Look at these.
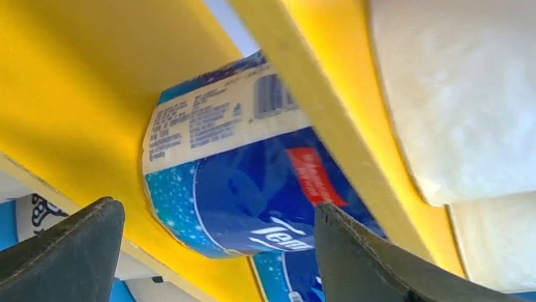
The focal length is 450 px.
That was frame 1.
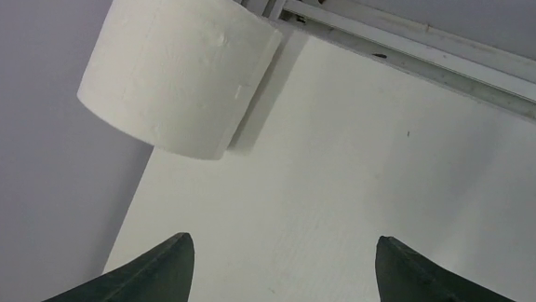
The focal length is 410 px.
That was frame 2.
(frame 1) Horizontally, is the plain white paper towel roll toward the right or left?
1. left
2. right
2
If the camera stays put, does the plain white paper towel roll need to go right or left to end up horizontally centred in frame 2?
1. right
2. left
1
